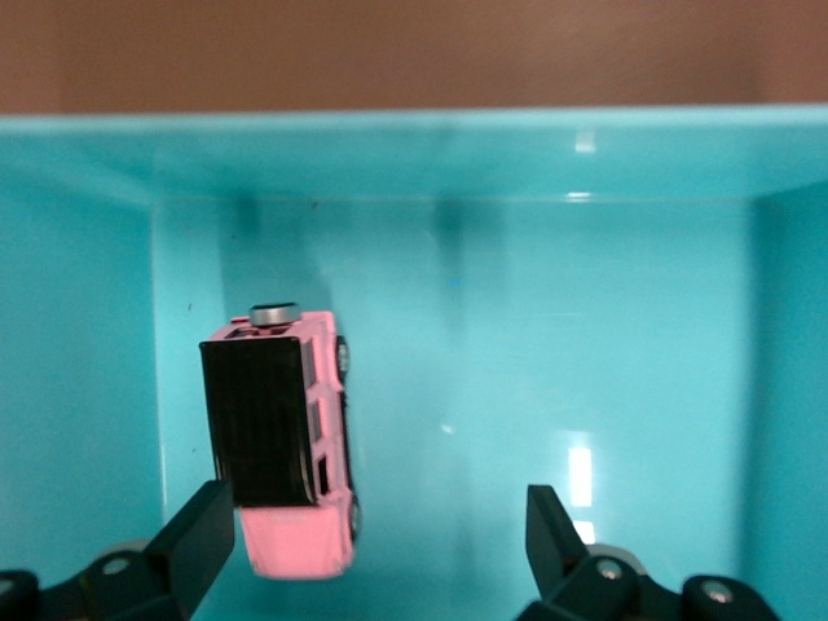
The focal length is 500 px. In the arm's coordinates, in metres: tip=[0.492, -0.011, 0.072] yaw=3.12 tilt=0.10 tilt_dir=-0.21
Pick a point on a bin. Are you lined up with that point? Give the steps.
Bin: pixel (576, 298)
Going straight down, the gripper lands at: (409, 420)
Offset right in the image ≈ 0.078 m
Offset up in the image ≈ 0.059 m
Image right, in the arm's axes = (cos(yaw), sin(yaw)) = (cos(3.12), sin(3.12)) = (-1.000, 0.022)
Image up, in the arm's axes = (-sin(yaw), cos(yaw)) = (-0.022, -1.000)
Move = offset right × image right + offset up × image up = 0.078 × (-1.000, 0.022) + 0.059 × (-0.022, -1.000) = (-0.079, -0.057) m
Goal = tip + move = (0.492, -0.011) + (-0.079, -0.057) = (0.413, -0.068) m
Distance to move = √((-0.079)² + (-0.057)²) = 0.097 m
Lined up (within 0.02 m)? 0.097 ≥ 0.02, so no
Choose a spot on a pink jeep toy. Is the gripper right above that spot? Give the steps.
Pink jeep toy: pixel (277, 362)
Going straight down, the gripper lands at: (409, 420)
Offset right in the image ≈ -0.045 m
Offset up in the image ≈ 0.038 m
Image right, in the arm's axes = (cos(yaw), sin(yaw)) = (cos(3.12), sin(3.12)) = (-1.000, 0.022)
Image up, in the arm's axes = (-sin(yaw), cos(yaw)) = (-0.022, -1.000)
Move = offset right × image right + offset up × image up = -0.045 × (-1.000, 0.022) + 0.038 × (-0.022, -1.000) = (0.044, -0.039) m
Goal = tip + move = (0.492, -0.011) + (0.044, -0.039) = (0.536, -0.050) m
Distance to move = √(0.044² + (-0.039)²) = 0.059 m
Lined up (within 0.02 m)? 0.059 ≥ 0.02, so no
